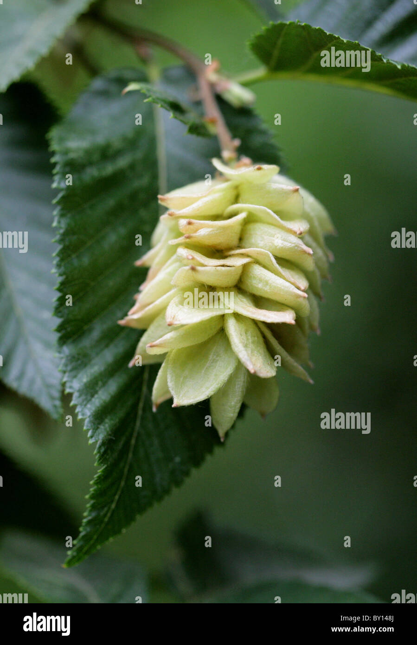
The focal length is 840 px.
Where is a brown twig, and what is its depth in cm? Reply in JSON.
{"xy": [194, 67], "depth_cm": 16.5}
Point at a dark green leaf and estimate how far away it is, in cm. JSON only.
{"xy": [113, 285], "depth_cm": 14.5}
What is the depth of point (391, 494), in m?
0.240
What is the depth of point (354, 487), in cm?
24.5
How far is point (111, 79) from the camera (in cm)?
16.6
